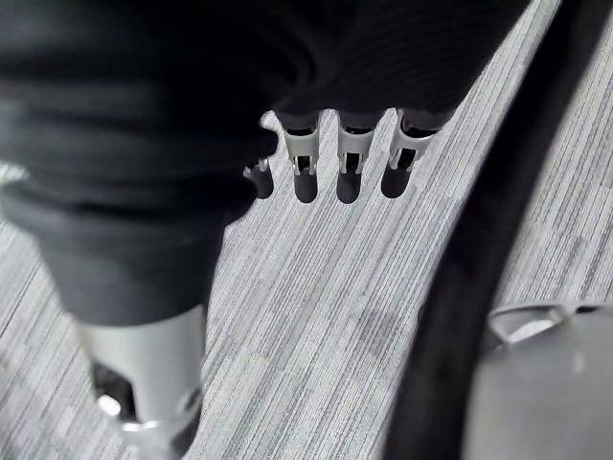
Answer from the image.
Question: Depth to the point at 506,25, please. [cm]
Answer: approx. 6.4 cm

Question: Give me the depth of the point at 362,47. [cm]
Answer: approx. 6.6 cm

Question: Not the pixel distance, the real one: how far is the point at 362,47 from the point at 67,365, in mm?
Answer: approx. 966 mm

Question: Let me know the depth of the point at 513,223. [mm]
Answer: approx. 537 mm

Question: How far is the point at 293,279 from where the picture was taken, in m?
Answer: approx. 0.627 m

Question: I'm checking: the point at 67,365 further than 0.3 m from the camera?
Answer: yep

